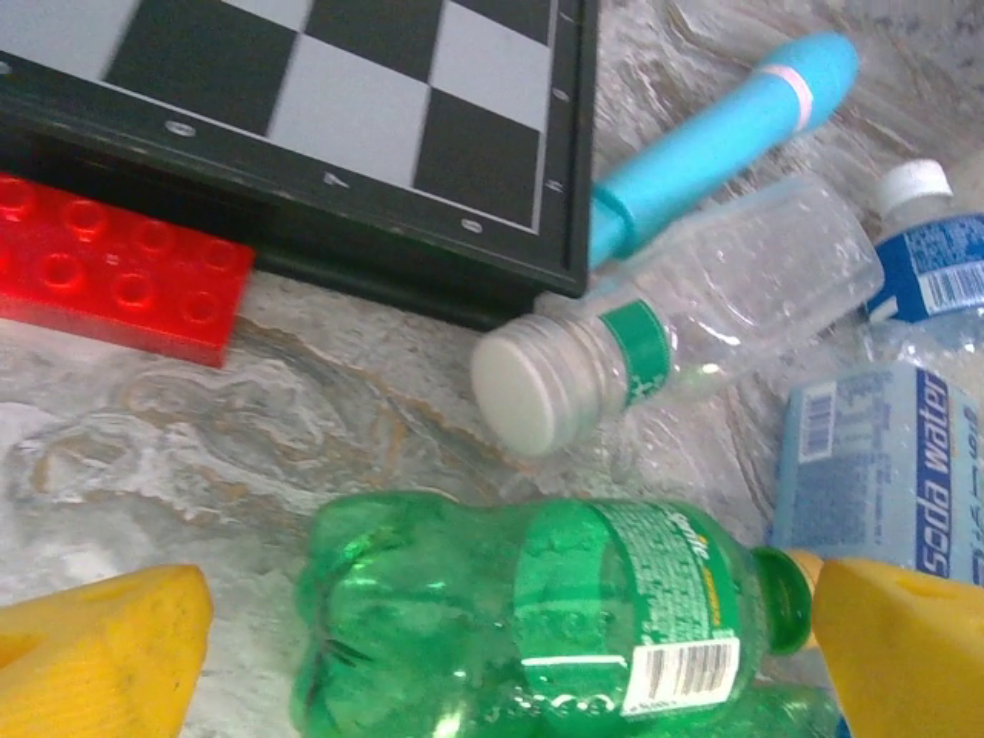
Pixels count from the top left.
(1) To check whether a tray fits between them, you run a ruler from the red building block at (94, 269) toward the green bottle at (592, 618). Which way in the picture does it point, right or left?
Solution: right
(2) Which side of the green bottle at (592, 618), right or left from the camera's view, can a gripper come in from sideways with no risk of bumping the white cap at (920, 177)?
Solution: left
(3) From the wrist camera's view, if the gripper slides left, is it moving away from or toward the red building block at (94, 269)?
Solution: toward
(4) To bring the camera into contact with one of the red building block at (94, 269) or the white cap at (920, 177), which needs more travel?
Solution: the white cap
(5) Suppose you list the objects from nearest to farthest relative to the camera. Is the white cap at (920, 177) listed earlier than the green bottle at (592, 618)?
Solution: no
